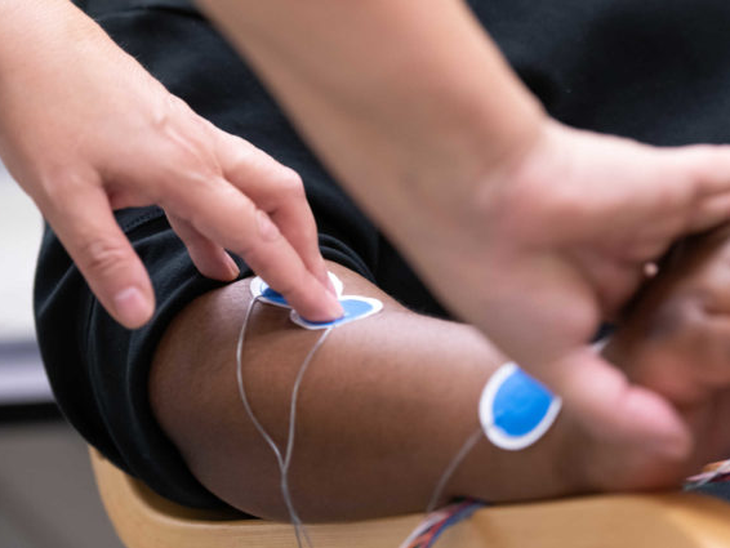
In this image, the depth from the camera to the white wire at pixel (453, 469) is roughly 57 centimeters.
